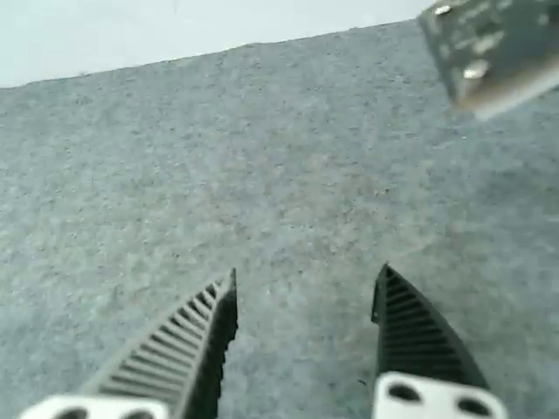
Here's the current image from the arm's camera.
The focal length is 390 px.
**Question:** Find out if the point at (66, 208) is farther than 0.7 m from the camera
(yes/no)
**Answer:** No.

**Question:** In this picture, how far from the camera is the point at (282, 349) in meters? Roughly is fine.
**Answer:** 0.19 m.

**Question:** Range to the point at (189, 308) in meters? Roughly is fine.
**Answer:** 0.10 m.

